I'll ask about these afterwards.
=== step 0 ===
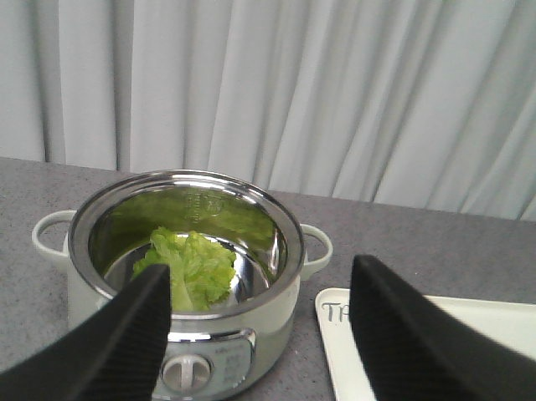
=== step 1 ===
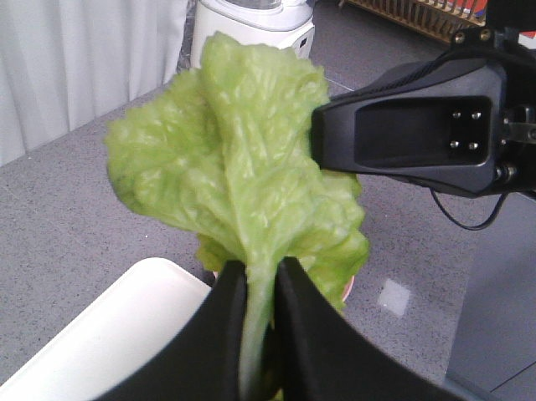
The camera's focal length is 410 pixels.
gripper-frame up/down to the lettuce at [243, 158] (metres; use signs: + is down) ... -0.034
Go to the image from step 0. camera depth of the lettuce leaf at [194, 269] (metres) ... 0.464
